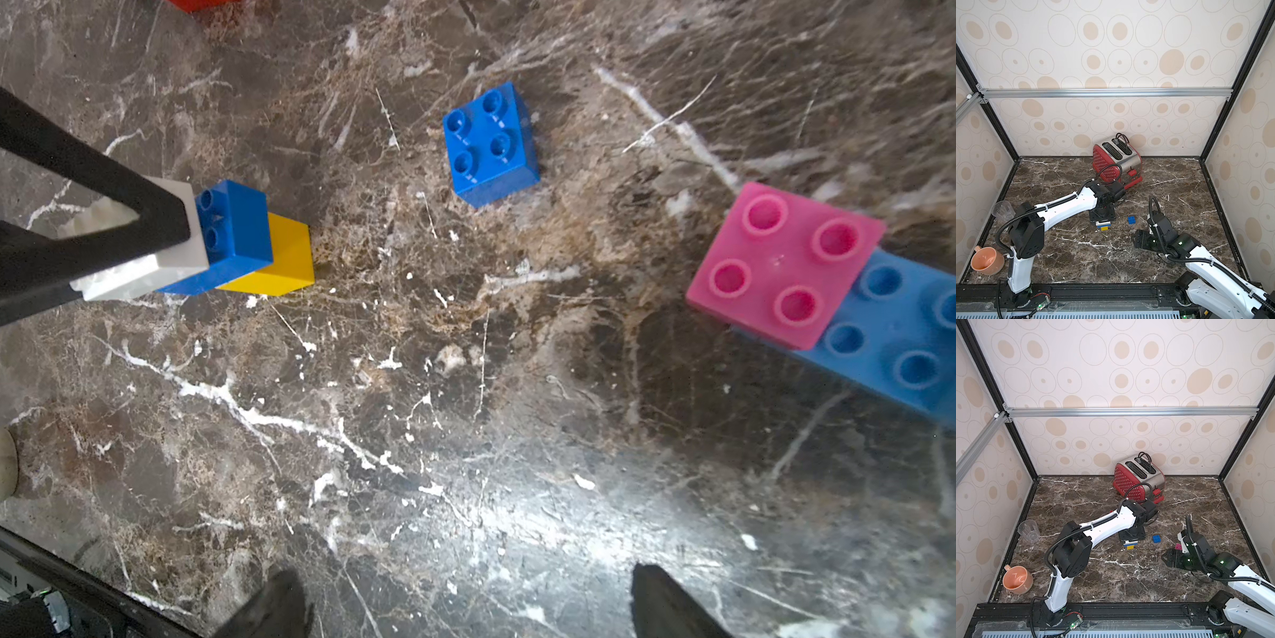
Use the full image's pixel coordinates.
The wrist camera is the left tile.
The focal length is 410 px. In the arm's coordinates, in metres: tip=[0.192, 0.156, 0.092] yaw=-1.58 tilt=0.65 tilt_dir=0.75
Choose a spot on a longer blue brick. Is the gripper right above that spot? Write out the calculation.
Longer blue brick: pixel (927, 333)
Spot straight below the gripper: (565, 486)
Error right in the picture: about 0.099 m
Error up in the picture: about 0.056 m
Picture right, in the arm's axes = (cos(yaw), sin(yaw)) = (cos(-1.58), sin(-1.58)) = (-0.009, -1.000)
Picture up, in the arm's axes = (-sin(yaw), cos(yaw)) = (1.000, -0.009)
Move = error right * picture right + error up * picture up = 0.099 * (-0.009, -1.000) + 0.056 * (1.000, -0.009) = (0.055, -0.100) m
New position = tip + move = (0.192, 0.156) + (0.055, -0.100) = (0.247, 0.056) m
Length of the move = sqrt(0.055^2 + (-0.100)^2) = 0.114 m
Lined up (within 0.02 m)? 0.114 >= 0.02, so no
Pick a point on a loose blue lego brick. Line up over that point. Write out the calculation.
Loose blue lego brick: pixel (489, 142)
Spot straight below the gripper: (565, 486)
Error right in the picture: about -0.023 m
Error up in the picture: about 0.126 m
Picture right, in the arm's axes = (cos(yaw), sin(yaw)) = (cos(-1.58), sin(-1.58)) = (-0.009, -1.000)
Picture up, in the arm's axes = (-sin(yaw), cos(yaw)) = (1.000, -0.009)
Move = error right * picture right + error up * picture up = -0.023 * (-0.009, -1.000) + 0.126 * (1.000, -0.009) = (0.126, 0.022) m
New position = tip + move = (0.192, 0.156) + (0.126, 0.022) = (0.318, 0.178) m
Length of the move = sqrt(0.126^2 + 0.022^2) = 0.128 m
Already lined up (within 0.02 m)? 0.128 >= 0.02, so no
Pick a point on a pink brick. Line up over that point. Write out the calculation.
Pink brick: pixel (784, 262)
Spot straight below the gripper: (565, 486)
Error right in the picture: about 0.065 m
Error up in the picture: about 0.073 m
Picture right, in the arm's axes = (cos(yaw), sin(yaw)) = (cos(-1.58), sin(-1.58)) = (-0.009, -1.000)
Picture up, in the arm's axes = (-sin(yaw), cos(yaw)) = (1.000, -0.009)
Move = error right * picture right + error up * picture up = 0.065 * (-0.009, -1.000) + 0.073 * (1.000, -0.009) = (0.072, -0.066) m
New position = tip + move = (0.192, 0.156) + (0.072, -0.066) = (0.264, 0.090) m
Length of the move = sqrt(0.072^2 + (-0.066)^2) = 0.098 m
Already lined up (within 0.02 m)? 0.098 >= 0.02, so no
